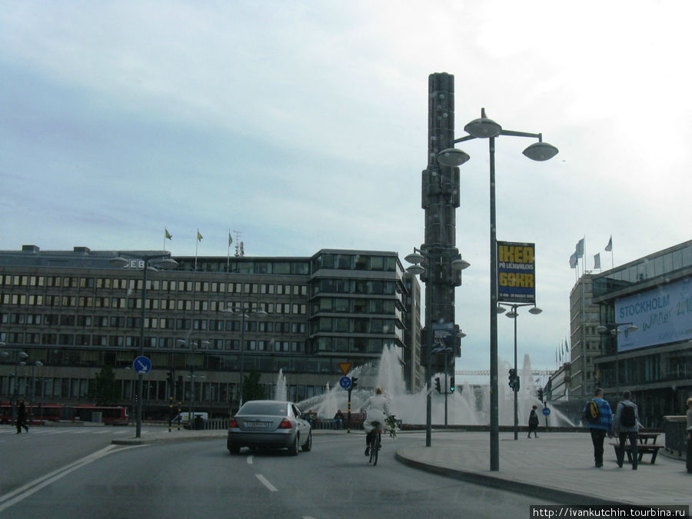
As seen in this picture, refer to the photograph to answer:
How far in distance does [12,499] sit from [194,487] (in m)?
2.76

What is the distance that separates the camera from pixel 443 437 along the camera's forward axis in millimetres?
37688

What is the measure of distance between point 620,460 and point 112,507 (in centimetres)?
1122

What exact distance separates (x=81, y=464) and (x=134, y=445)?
27.3ft

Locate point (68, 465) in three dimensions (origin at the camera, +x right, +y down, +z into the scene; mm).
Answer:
(-5667, 4201, 15844)

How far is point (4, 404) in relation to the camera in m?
71.8

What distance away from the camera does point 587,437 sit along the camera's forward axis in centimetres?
4228

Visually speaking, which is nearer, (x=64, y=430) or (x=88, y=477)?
(x=88, y=477)

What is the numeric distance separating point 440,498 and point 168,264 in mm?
18350

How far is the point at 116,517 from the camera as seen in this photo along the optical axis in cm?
909

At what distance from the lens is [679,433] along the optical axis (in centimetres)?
2023

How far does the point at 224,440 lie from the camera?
28938 mm

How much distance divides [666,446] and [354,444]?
35.9 ft

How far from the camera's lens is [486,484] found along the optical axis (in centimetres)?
1319

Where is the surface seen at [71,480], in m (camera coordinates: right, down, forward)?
(-4.57, 3.68, 12.96)

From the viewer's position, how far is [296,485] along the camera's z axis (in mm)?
12750

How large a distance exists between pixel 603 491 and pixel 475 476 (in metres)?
3.21

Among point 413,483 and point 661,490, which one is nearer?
point 661,490

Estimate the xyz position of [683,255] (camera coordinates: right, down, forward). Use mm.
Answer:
(29938, -341, 69000)

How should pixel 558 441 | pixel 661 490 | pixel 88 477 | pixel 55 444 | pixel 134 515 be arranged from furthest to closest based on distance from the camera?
pixel 558 441, pixel 55 444, pixel 88 477, pixel 661 490, pixel 134 515

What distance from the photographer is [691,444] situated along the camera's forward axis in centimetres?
1477

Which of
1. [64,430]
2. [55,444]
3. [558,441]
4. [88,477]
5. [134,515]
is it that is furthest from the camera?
[64,430]

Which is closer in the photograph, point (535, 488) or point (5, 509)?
point (5, 509)
